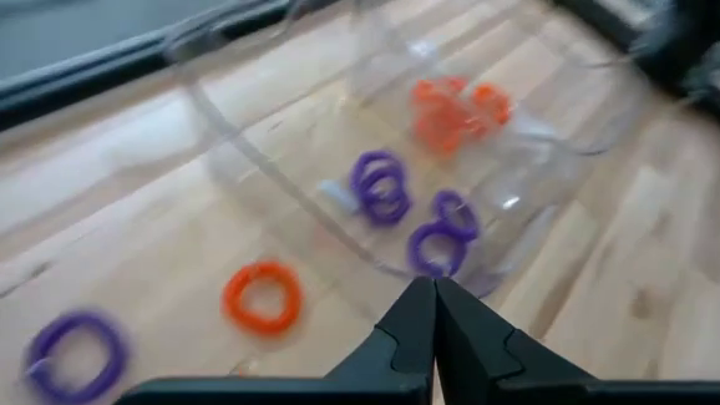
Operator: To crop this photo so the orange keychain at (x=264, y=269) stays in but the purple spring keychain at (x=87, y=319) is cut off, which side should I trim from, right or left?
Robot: left
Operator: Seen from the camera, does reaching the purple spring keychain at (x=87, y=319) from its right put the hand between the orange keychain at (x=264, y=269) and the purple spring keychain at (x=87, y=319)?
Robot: yes
